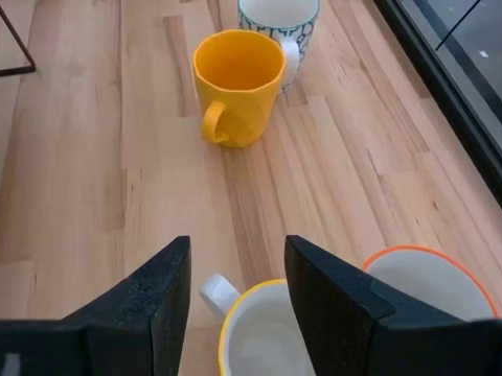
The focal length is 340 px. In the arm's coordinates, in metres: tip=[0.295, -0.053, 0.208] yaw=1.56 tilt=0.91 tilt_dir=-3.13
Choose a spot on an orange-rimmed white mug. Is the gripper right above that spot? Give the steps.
Orange-rimmed white mug: at (411, 266)
Spot straight below the gripper: (237, 316)
Offset right in the image ≈ 0.120 m
Offset up in the image ≈ 0.032 m
Image right, in the arm's axes = (cos(yaw), sin(yaw)) = (cos(1.56), sin(1.56)) = (0.011, 1.000)
Image up, in the arm's axes = (-sin(yaw), cos(yaw)) = (-1.000, 0.011)
Move = offset right × image right + offset up × image up = 0.120 × (0.011, 1.000) + 0.032 × (-1.000, 0.011) = (-0.031, 0.120) m
Goal = tip + move = (0.295, -0.053) + (-0.031, 0.120) = (0.264, 0.067) m
Length of the move = √((-0.031)² + 0.120²) = 0.124 m
Lined up (within 0.02 m)? 0.124 ≥ 0.02, so no
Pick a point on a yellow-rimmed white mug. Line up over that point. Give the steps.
Yellow-rimmed white mug: at (261, 349)
Spot straight below the gripper: (237, 316)
Offset right in the image ≈ 0.020 m
Offset up in the image ≈ -0.012 m
Image right, in the arm's axes = (cos(yaw), sin(yaw)) = (cos(1.56), sin(1.56)) = (0.011, 1.000)
Image up, in the arm's axes = (-sin(yaw), cos(yaw)) = (-1.000, 0.011)
Move = offset right × image right + offset up × image up = 0.020 × (0.011, 1.000) + (-0.012) × (-1.000, 0.011) = (0.012, 0.020) m
Goal = tip + move = (0.295, -0.053) + (0.012, 0.020) = (0.307, -0.033) m
Length of the move = √(0.012² + 0.020²) = 0.023 m
Lined up already (within 0.02 m)? 0.023 ≥ 0.02, so no
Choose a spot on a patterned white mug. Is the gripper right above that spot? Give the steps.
Patterned white mug: at (282, 19)
Spot straight below the gripper: (237, 316)
Offset right in the image ≈ 0.058 m
Offset up in the image ≈ 0.288 m
Image right, in the arm's axes = (cos(yaw), sin(yaw)) = (cos(1.56), sin(1.56)) = (0.011, 1.000)
Image up, in the arm's axes = (-sin(yaw), cos(yaw)) = (-1.000, 0.011)
Move = offset right × image right + offset up × image up = 0.058 × (0.011, 1.000) + 0.288 × (-1.000, 0.011) = (-0.287, 0.061) m
Goal = tip + move = (0.295, -0.053) + (-0.287, 0.061) = (0.008, 0.008) m
Length of the move = √((-0.287)² + 0.061²) = 0.293 m
Lined up (within 0.02 m)? 0.293 ≥ 0.02, so no
